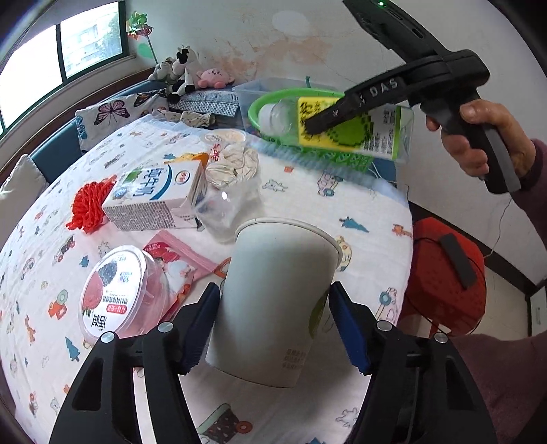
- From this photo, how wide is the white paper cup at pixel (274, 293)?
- roughly 5.4 cm
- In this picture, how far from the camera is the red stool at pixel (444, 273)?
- roughly 38.4 cm
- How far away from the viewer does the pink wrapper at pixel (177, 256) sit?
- roughly 16.0 cm
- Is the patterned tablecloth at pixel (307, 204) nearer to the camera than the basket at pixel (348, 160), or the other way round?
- the patterned tablecloth
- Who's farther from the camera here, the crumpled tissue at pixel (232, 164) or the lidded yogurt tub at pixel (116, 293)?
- the crumpled tissue
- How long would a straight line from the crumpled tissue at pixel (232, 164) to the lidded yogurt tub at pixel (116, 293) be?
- roughly 16.6 cm
